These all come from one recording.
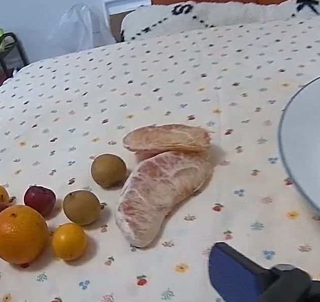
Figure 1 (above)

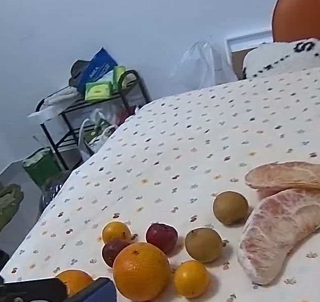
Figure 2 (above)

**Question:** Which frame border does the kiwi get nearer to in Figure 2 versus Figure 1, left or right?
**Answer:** right

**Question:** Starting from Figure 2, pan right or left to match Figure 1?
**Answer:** right

